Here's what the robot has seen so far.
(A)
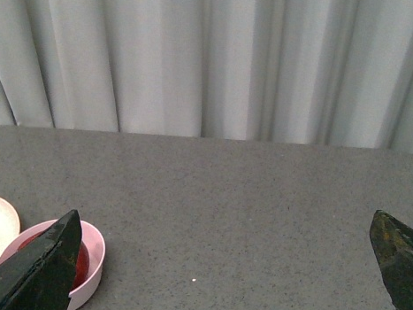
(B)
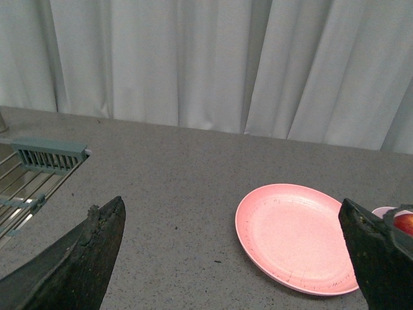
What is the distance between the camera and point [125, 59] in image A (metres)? 0.651 metres.
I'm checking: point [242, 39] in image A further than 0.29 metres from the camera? Yes.
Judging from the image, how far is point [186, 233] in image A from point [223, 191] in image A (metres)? 0.112 metres.
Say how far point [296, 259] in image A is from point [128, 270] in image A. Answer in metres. 0.213 metres.
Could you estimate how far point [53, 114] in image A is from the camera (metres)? 0.740 metres.
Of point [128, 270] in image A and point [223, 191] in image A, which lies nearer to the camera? Point [128, 270] in image A.
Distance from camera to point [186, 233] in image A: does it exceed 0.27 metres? Yes.
